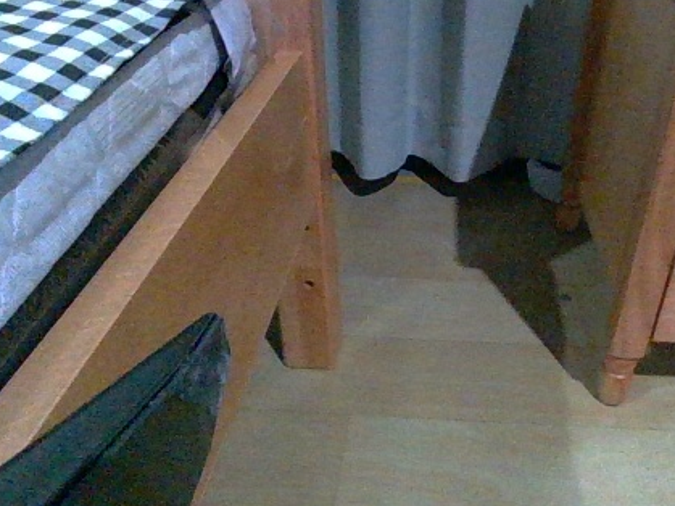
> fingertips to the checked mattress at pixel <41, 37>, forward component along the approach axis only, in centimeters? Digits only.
22
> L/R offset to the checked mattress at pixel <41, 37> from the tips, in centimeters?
19 to the left
